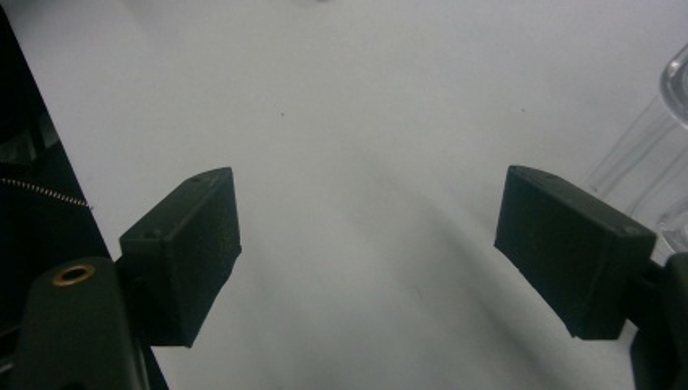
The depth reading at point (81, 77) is 244 mm.
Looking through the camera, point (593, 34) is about 151 mm away.
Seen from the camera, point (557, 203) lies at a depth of 79 mm.
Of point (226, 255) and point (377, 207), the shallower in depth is point (226, 255).
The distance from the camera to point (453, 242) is 135 mm.
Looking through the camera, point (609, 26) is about 150 mm away.
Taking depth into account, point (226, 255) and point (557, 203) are 82 mm apart.
